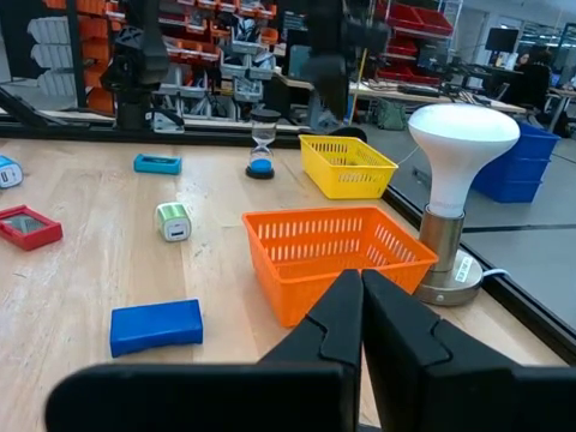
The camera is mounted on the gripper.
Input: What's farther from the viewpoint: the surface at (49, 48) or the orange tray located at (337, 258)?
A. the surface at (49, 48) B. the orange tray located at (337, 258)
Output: A. the surface at (49, 48)
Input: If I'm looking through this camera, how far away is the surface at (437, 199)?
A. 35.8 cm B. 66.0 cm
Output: A. 35.8 cm
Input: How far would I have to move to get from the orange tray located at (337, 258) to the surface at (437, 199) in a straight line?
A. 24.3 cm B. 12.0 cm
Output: B. 12.0 cm
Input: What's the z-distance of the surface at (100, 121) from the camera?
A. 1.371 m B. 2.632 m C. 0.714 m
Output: C. 0.714 m
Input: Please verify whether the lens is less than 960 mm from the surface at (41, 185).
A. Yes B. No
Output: A. Yes
